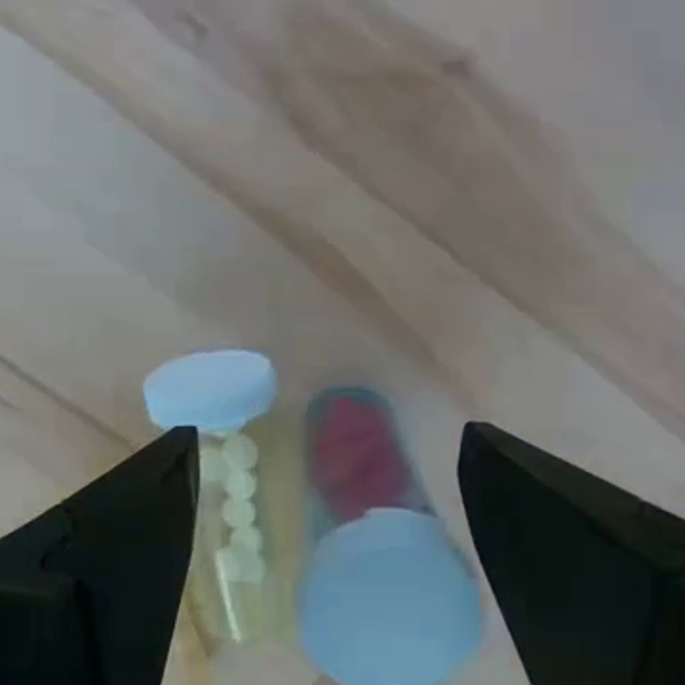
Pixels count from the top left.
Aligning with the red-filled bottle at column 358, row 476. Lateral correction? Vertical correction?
right: 0.005m / down: 0.003m
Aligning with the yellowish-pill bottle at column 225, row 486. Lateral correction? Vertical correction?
left: 0.021m / down: 0.023m
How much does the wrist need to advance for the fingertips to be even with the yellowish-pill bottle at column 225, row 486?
0.024m
